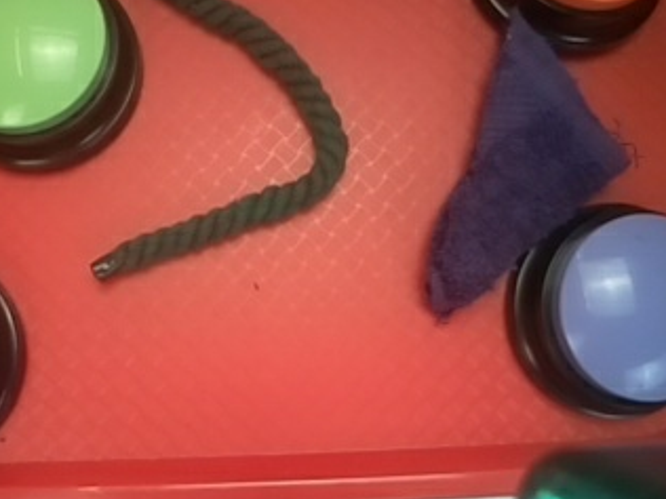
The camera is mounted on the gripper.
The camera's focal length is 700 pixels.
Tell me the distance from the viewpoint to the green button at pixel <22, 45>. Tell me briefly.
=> Looking through the camera, the green button at pixel <22, 45> is about 25.4 centimeters away.
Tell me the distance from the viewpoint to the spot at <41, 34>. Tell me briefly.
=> Looking through the camera, the spot at <41, 34> is about 25.5 centimeters away.
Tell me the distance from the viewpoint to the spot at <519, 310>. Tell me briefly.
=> Looking through the camera, the spot at <519, 310> is about 28.5 centimeters away.
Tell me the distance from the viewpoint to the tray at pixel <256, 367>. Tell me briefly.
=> Looking through the camera, the tray at pixel <256, 367> is about 28.1 centimeters away.
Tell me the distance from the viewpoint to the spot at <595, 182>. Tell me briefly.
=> Looking through the camera, the spot at <595, 182> is about 29.6 centimeters away.
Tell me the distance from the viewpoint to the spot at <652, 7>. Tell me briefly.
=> Looking through the camera, the spot at <652, 7> is about 30.7 centimeters away.
